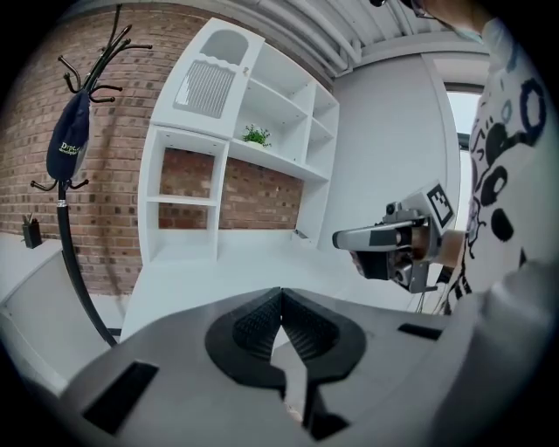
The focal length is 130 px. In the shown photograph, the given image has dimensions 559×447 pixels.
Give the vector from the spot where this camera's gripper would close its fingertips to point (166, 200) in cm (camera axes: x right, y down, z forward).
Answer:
(-39.9, -13.1, 26.6)

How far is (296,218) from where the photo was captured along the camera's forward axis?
1.220 meters

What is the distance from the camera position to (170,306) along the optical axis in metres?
0.263

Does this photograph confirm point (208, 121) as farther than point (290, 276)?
No

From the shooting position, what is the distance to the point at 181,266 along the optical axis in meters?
0.435

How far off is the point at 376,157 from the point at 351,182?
0.300m

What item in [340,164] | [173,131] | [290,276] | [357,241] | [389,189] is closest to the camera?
[357,241]

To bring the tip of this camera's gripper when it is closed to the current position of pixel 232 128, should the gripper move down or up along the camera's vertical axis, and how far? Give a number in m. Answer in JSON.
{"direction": "up", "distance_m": 0.411}

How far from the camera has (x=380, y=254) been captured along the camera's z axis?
0.171 m

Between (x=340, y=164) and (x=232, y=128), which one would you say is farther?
(x=340, y=164)

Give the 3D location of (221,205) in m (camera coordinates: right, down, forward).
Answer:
(-0.360, -0.108, 0.786)

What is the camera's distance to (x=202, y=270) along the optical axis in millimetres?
458

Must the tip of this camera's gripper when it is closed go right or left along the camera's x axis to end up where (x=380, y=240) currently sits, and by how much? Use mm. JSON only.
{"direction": "right", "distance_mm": 119}

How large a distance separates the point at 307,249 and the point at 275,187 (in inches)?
20.67

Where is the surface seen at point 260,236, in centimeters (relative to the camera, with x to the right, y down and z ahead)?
(-12.6, 9.3, 90.7)

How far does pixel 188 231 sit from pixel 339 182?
1267mm

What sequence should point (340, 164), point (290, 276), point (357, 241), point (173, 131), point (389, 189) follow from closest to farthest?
point (357, 241), point (173, 131), point (290, 276), point (389, 189), point (340, 164)

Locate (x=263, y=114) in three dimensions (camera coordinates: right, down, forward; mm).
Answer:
(-97, -679, 692)

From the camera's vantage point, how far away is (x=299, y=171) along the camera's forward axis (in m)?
0.807

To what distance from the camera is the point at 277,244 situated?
92.1 centimetres

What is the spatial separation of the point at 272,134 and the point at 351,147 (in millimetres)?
773

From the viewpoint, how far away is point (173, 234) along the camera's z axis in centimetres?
59.2

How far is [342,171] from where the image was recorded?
1130mm

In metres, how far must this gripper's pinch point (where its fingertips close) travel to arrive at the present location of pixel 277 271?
0.489

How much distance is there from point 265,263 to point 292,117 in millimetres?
860

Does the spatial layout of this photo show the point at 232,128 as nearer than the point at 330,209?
Yes

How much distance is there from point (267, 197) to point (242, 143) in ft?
1.687
